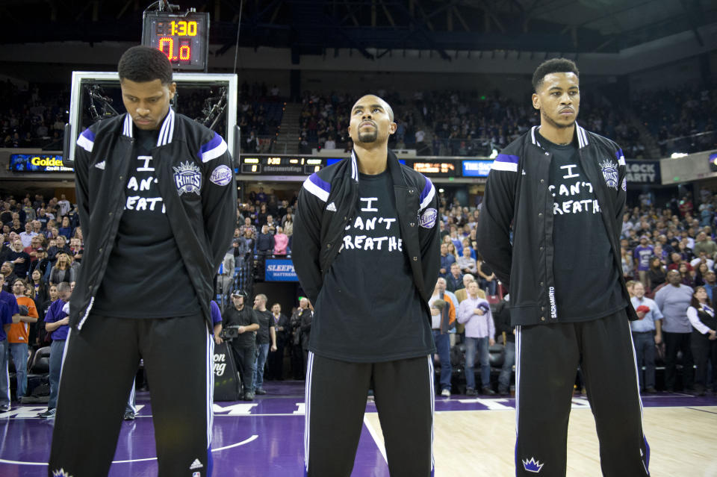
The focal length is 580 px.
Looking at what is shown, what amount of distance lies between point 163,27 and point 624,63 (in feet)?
90.8

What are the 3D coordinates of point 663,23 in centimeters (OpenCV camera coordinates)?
(1416, -998, 2672)

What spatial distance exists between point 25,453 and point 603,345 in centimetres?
557

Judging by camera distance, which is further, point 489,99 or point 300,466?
point 489,99

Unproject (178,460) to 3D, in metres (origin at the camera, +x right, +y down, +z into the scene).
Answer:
(-0.70, 0.86, 2.24)

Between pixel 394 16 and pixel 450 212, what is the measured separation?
1439cm

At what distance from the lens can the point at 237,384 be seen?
943 cm

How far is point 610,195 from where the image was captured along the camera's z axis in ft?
9.48

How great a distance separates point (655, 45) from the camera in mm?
28234

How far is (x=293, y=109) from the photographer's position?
1143 inches

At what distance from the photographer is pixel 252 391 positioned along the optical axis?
376 inches

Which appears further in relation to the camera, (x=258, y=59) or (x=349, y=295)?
(x=258, y=59)

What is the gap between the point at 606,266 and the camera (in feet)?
9.04

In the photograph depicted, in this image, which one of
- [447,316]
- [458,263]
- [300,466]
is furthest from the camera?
[458,263]

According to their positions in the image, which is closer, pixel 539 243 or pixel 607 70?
pixel 539 243

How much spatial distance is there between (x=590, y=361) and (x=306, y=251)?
1.43 metres

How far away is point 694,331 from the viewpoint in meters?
9.98

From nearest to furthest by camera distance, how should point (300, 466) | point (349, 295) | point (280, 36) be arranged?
point (349, 295) → point (300, 466) → point (280, 36)

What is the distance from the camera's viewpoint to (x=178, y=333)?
7.63ft

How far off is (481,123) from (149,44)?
2190 centimetres

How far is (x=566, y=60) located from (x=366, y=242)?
1.49 metres

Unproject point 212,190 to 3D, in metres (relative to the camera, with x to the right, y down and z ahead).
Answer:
(-0.65, -0.21, 2.58)

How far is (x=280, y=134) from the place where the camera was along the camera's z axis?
2564cm
